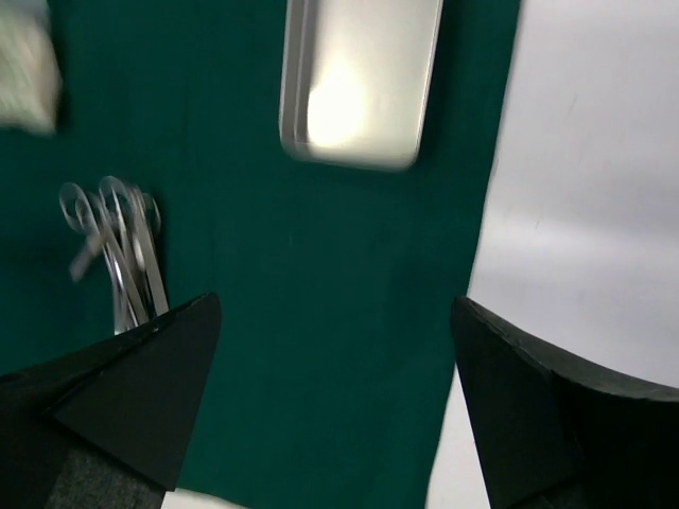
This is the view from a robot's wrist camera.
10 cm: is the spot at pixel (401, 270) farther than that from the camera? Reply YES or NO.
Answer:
YES.
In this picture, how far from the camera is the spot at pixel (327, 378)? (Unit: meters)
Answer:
0.328 m.
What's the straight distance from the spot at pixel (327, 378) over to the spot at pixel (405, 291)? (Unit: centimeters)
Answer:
9.6 cm.
